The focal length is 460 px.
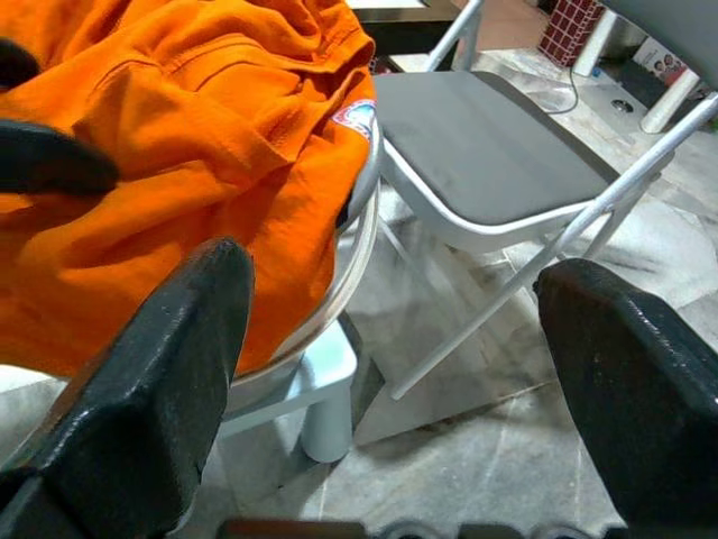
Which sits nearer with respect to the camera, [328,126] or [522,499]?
[328,126]

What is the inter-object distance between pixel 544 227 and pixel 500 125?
0.780 feet

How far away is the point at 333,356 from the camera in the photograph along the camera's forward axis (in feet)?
1.923

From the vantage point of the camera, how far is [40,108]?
0.665 ft

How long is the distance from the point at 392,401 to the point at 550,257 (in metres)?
0.404

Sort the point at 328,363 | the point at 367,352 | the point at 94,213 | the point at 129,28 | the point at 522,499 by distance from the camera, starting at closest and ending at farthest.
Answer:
the point at 94,213 < the point at 129,28 < the point at 328,363 < the point at 522,499 < the point at 367,352

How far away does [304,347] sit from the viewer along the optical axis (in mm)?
397

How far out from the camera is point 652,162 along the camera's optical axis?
1.936 feet

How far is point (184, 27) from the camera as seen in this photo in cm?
25.0

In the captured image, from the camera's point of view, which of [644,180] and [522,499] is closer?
[644,180]

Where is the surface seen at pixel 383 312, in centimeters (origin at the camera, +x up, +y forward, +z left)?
(-10.2, 98.9, -4.6)

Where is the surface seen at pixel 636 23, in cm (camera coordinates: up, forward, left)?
(35.8, 66.2, -40.4)

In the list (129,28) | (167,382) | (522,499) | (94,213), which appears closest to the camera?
(167,382)

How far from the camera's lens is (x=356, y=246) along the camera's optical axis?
0.417 m

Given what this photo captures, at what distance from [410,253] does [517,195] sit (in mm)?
505

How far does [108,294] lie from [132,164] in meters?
0.056

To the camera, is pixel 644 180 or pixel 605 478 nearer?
pixel 605 478

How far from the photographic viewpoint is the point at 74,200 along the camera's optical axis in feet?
0.620

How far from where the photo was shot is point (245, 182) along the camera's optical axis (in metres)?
0.211

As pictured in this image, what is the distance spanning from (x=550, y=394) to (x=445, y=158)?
0.566m

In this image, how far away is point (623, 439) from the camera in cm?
7.2

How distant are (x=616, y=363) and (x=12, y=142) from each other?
20.0 cm

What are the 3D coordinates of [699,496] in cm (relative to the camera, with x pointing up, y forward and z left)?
(-3.1, 6.0, -4.5)
